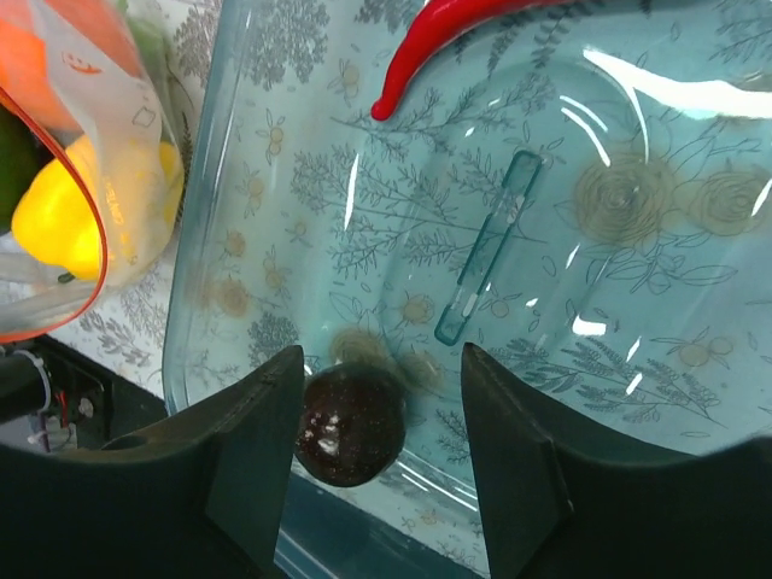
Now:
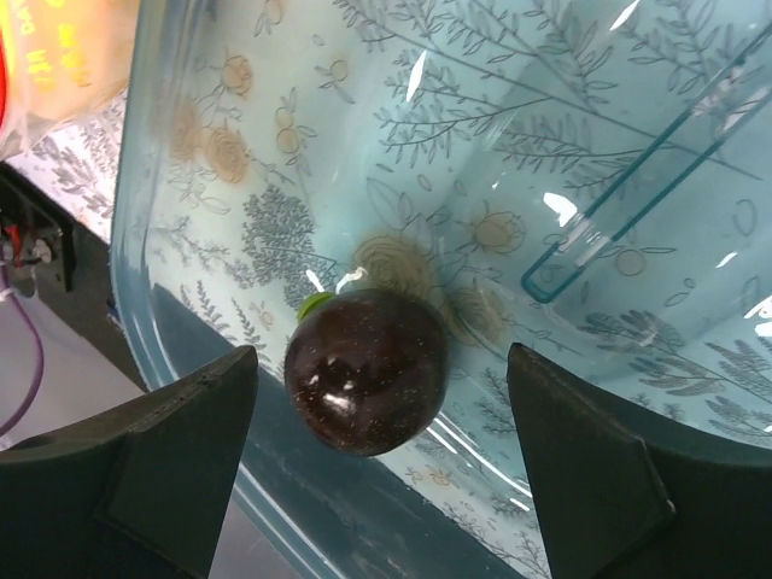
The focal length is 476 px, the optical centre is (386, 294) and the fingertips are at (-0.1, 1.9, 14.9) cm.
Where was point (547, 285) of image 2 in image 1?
[451, 334]
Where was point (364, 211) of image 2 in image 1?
[331, 316]
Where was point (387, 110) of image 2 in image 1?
[334, 247]
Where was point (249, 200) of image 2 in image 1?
[251, 327]
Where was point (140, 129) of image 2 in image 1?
[180, 288]
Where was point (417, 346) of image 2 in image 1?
[375, 391]
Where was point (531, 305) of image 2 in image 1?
[451, 354]
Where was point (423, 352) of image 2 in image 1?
[380, 394]
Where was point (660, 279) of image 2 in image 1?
[520, 315]
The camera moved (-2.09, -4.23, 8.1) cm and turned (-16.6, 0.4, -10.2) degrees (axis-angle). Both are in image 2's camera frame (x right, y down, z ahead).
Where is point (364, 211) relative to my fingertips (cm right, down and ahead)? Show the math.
In image 1: (331, 316)
Lens distortion: small
Corrected for the turn = (331, 316) rotated by (16.6, -0.4, 10.2) degrees = (335, 165)
Shift in y = 165 - 211 = -46 px
Pixels from centre = 165 - 294 = -129 px
Depth = (focal length * move down - pixels from centre * move ahead) / shift = (476 * (-4.23) - (-129) * 8.1) / (-46) = (-2013.48 - (-1044.9)) / (-46) = -968.58 / (-46) = 21.1 cm
Right of the camera = (x - centre x) * depth / focal length = (364 - 386) * 21.1 / 476 = -1.0 cm
Down from the camera = (y - centre y) * depth / focal length = (211 - 294) * 21.1 / 476 = -3.7 cm
Offset = (right, down, depth) - fingertips = (-1.0, -3.7, 21.1) - (-0.1, 1.9, 14.9) = (-0.9, -5.6, 6.2) cm
Is that point where the fingertips would close? no
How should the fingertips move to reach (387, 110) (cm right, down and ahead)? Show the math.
In image 1: (334, 247)
Lens distortion: small
Corrected for the turn = (334, 247) rotated by (16.6, -0.4, 10.2) degrees = (349, 90)
Shift in x = 349 - 387 = -38 px
Pixels from centre = 349 - 386 = -37 px
Depth = (focal length * move right - pixels from centre * move ahead) / shift = (476 * (-2.09) - (-37) * 8.1) / (-38) = (-994.84 - (-299.7)) / (-38) = -695.14 / (-38) = 18.3 cm
Right of the camera = (x - centre x) * depth / focal length = (387 - 386) * 18.3 / 476 = 0.0 cm
Down from the camera = (y - centre y) * depth / focal length = (110 - 294) * 18.3 / 476 = -7.1 cm
Offset = (right, down, depth) - fingertips = (0.0, -7.1, 18.3) - (-0.1, 1.9, 14.9) = (0.1, -9.0, 3.4) cm
Is that point where the fingertips would close? no
